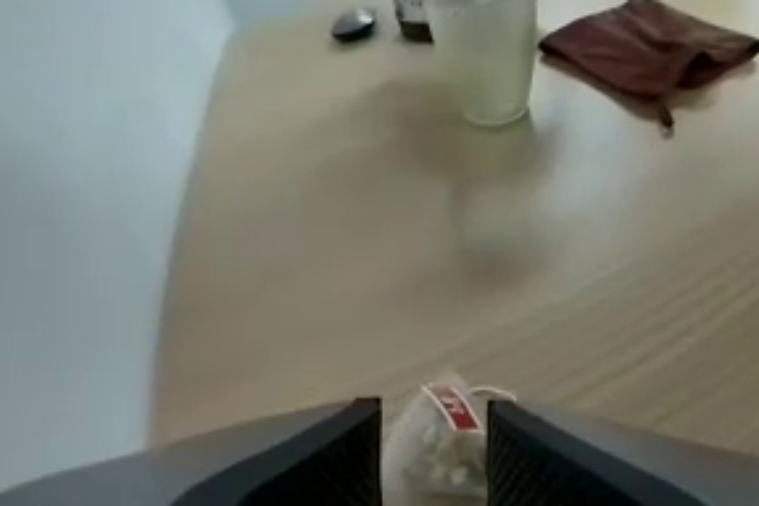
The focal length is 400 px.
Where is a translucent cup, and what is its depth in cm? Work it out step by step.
Position in the image: (480, 46)
Endpoints: (439, 57), (536, 41)
Apparent span = sqrt((536 - 439)^2 + (57 - 41)^2) = 98 px
Actual span ≈ 6.8 cm
Distance = focal length * actual span / apparent span = 400 * 6.8 / 98 = 27.8 cm
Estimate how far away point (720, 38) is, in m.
0.297
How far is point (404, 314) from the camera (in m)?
0.197
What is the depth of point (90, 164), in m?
0.232
